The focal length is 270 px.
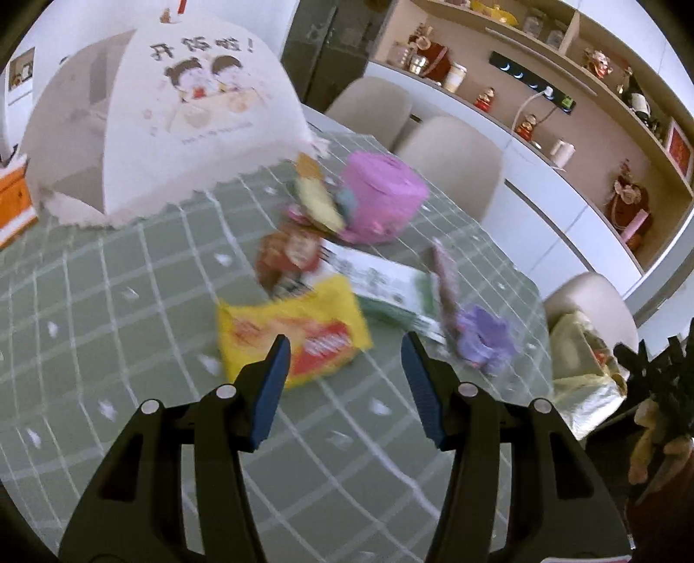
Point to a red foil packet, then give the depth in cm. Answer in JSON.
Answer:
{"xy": [289, 256], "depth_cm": 23.1}

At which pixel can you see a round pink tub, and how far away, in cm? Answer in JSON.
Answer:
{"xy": [382, 195], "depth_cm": 25.5}

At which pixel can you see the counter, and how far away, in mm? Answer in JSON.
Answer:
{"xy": [130, 347], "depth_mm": 157}

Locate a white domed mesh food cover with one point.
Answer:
[174,121]

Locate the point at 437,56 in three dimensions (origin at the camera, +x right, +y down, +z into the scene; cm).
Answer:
(51.3, -120.8, 102.1)

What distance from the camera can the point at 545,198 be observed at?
821 mm

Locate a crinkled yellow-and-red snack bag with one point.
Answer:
[295,334]

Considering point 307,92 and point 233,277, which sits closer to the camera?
point 233,277

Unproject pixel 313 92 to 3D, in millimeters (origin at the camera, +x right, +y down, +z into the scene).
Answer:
(-196, -1185, 1410)

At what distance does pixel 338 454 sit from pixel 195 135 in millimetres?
383

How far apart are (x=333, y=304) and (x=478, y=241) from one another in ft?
1.13

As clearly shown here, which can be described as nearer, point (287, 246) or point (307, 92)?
point (287, 246)

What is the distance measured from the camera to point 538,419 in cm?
5.4

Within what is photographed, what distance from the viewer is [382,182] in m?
0.25

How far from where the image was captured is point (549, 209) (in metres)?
0.83

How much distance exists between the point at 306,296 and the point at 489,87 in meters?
1.46

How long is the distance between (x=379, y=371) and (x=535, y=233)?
107.3 cm

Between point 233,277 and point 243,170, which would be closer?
point 233,277

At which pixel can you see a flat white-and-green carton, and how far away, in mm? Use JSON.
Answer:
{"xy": [382, 282], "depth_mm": 249}

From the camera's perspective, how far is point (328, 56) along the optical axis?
121.3 cm

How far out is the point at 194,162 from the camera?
0.28 m

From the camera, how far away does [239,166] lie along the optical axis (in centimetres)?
33.8

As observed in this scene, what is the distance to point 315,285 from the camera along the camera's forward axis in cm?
21.8
